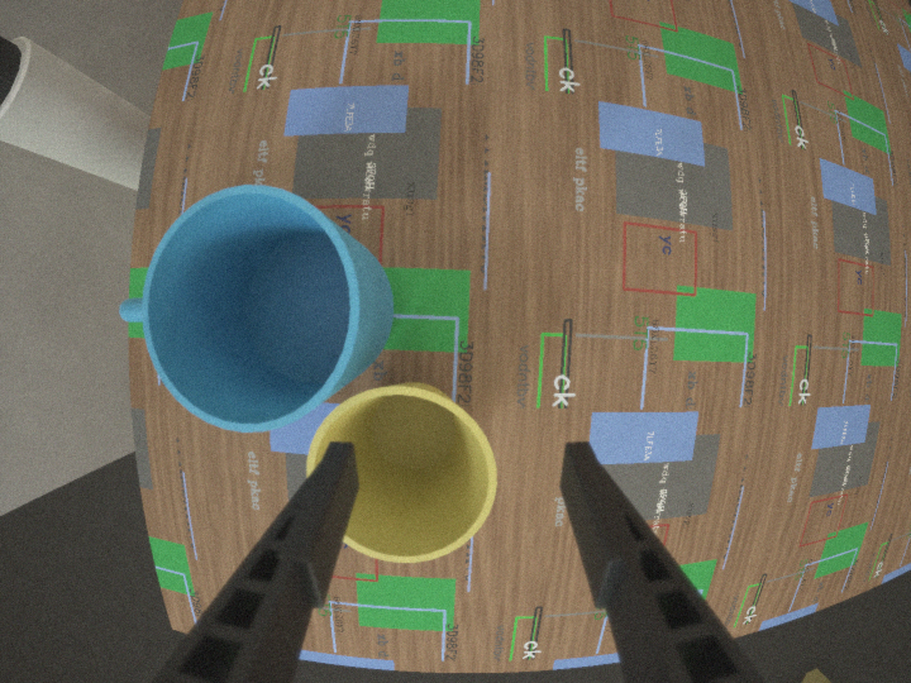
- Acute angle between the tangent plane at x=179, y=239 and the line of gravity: 1°
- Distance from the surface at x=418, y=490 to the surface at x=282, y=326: 4.3 inches
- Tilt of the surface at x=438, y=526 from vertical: 8°
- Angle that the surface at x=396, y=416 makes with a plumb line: 90°
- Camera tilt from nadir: 4°
